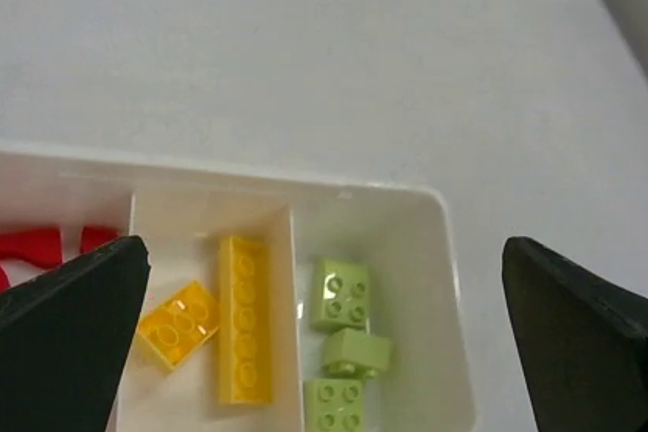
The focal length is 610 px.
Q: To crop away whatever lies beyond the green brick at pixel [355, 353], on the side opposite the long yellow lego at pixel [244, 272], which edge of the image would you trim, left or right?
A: Right.
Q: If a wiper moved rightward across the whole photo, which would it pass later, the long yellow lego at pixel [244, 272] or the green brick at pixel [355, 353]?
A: The green brick.
